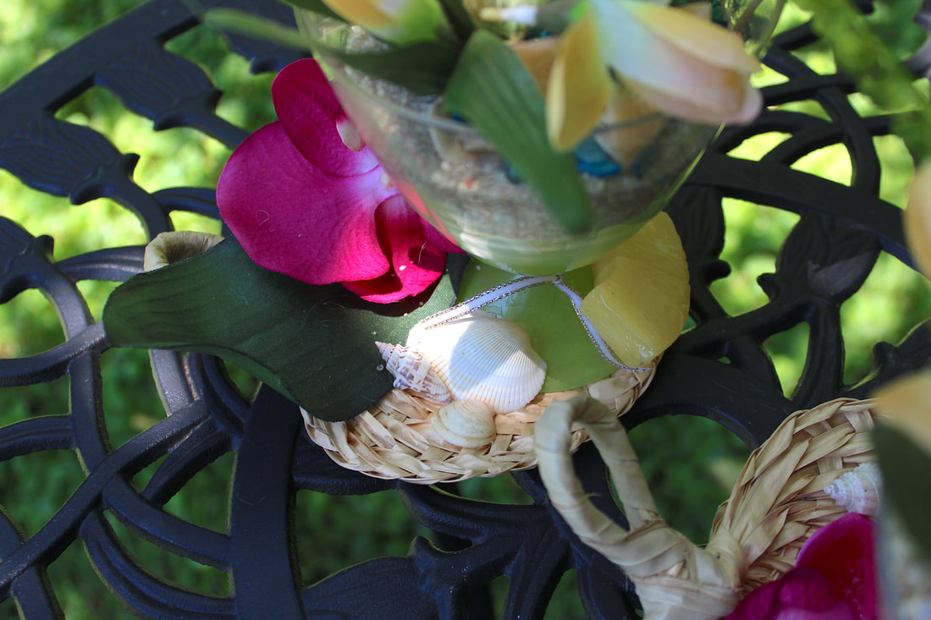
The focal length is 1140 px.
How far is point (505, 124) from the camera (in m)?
0.32
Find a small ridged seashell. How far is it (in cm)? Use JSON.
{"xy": [483, 360], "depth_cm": 42.6}
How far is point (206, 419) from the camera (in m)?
0.46
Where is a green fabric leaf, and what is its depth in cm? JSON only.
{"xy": [268, 326], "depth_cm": 43.4}
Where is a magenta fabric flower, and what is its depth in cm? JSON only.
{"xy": [325, 200], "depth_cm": 44.4}
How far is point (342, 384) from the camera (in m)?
0.42
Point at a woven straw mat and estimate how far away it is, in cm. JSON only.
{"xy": [440, 460], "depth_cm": 41.3}
